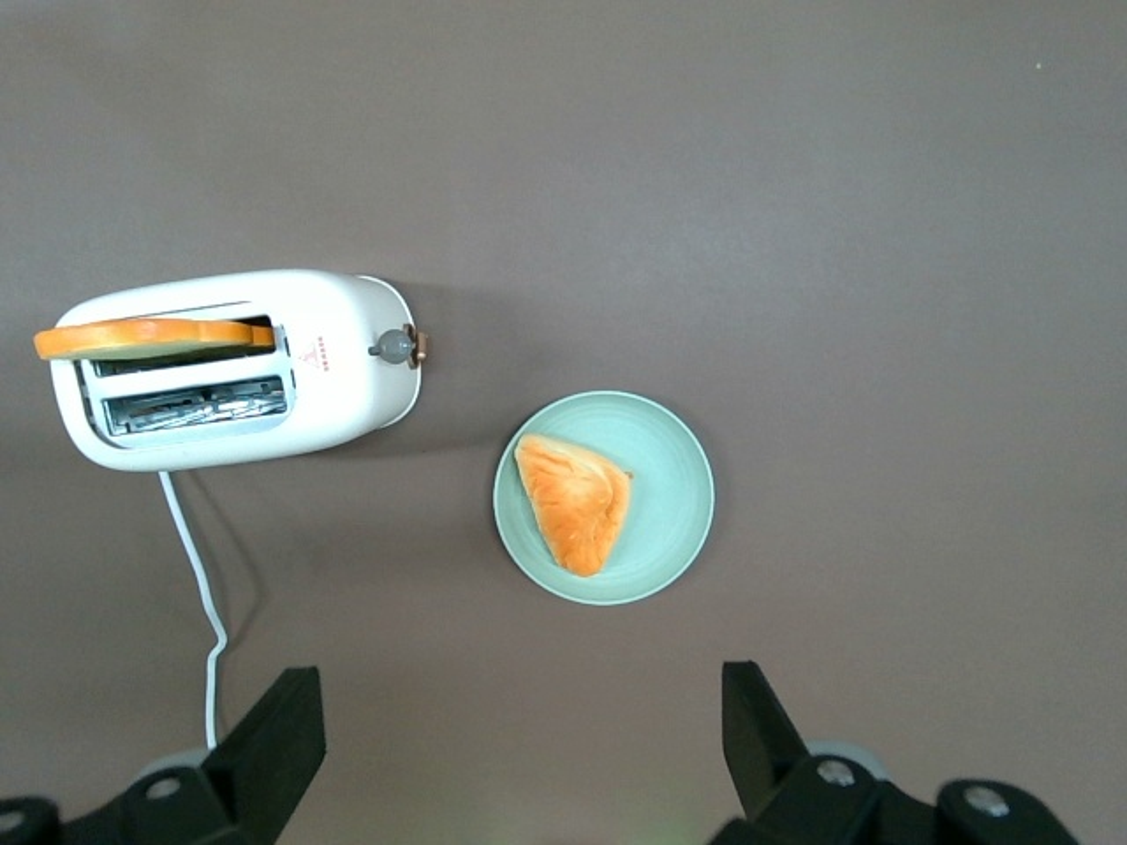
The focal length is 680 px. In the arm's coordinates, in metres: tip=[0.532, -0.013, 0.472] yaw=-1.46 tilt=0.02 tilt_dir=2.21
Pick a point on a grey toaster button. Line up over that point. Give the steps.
Grey toaster button: pixel (395, 351)
Going straight down, the gripper lands at: (573, 410)
Gap right in the image: about -0.123 m
Gap up in the image: about 0.061 m
Image right, in the arm's axes = (cos(yaw), sin(yaw)) = (cos(-1.46), sin(-1.46)) = (0.111, -0.994)
Image up, in the arm's axes = (-sin(yaw), cos(yaw)) = (0.994, 0.111)
Move = gap right * image right + gap up * image up = -0.123 * (0.111, -0.994) + 0.061 * (0.994, 0.111) = (0.047, 0.129) m
New position = tip + move = (0.532, -0.013) + (0.047, 0.129) = (0.579, 0.116) m
Distance to move = sqrt(0.047^2 + 0.129^2) = 0.137 m
Lined up before the move (within 0.02 m)? 0.137 >= 0.02, so no
